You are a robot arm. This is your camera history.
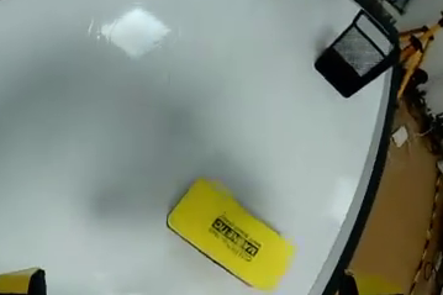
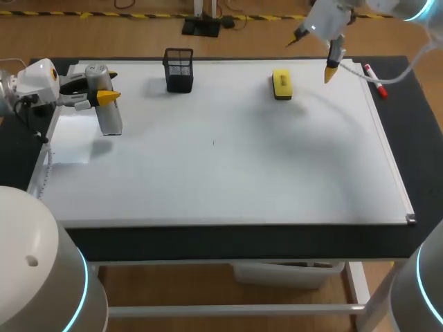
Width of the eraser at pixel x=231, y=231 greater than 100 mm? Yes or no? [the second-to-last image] No.
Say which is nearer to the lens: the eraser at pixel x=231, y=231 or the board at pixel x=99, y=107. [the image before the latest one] The eraser.
